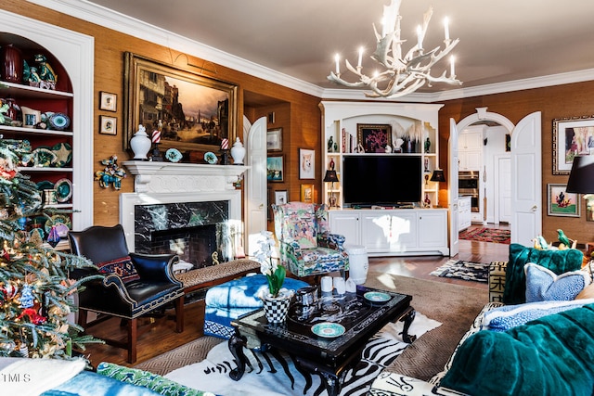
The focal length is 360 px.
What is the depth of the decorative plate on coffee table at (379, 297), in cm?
266.2
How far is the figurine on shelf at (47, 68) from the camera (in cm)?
317.8
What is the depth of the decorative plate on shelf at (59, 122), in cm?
316.8
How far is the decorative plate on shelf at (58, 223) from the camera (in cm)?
316.2
